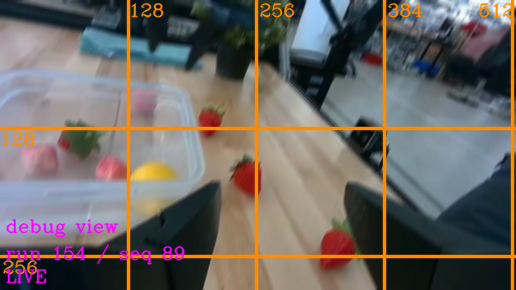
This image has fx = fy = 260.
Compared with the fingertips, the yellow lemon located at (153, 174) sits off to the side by 0.103 m left.
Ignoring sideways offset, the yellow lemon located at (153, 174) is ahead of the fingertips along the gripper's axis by 0.106 m.
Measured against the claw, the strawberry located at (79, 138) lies left.
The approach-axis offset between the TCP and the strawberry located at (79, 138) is 0.154 m.
